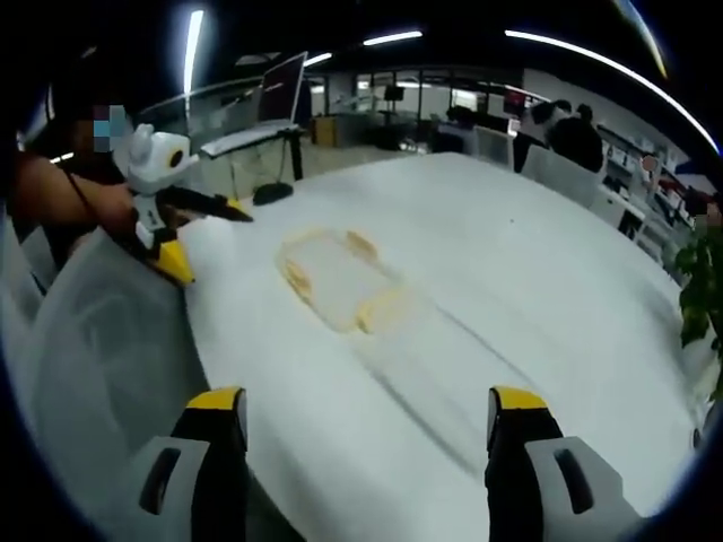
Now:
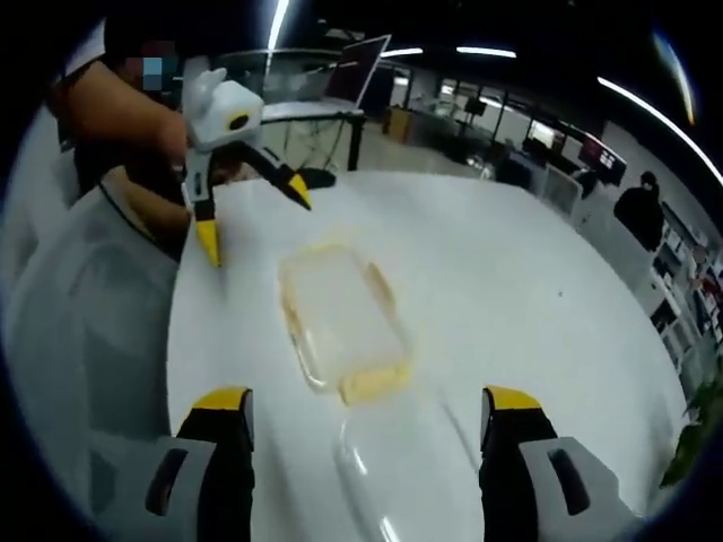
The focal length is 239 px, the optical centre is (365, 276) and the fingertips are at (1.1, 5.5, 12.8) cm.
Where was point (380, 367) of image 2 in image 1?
[384, 301]
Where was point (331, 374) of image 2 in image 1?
[347, 317]
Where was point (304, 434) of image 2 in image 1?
[341, 367]
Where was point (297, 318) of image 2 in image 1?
[308, 284]
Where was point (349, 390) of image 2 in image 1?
[368, 323]
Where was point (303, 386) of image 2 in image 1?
[326, 331]
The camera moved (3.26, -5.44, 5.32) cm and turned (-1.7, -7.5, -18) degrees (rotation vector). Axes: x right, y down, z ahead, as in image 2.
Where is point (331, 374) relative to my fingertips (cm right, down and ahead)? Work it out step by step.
In image 1: (347, 317)
Lens distortion: too large to triangulate
Estimated depth ~ 19.8 cm
Right of the camera ~ -3.0 cm
Down from the camera ~ 8.7 cm
Offset = (right, down, depth) - fingertips = (-3.0, 8.7, 19.8) - (1.1, 5.5, 12.8) = (-4.1, 3.2, 7.0) cm
Between the fingers? no
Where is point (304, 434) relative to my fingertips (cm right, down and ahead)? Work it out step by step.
In image 1: (341, 367)
Lens distortion: too large to triangulate
Estimated depth ~ 15.5 cm
Right of the camera ~ -4.8 cm
Down from the camera ~ 12.5 cm
Offset = (right, down, depth) - fingertips = (-4.8, 12.5, 15.5) - (1.1, 5.5, 12.8) = (-5.9, 7.0, 2.7) cm
Between the fingers? no
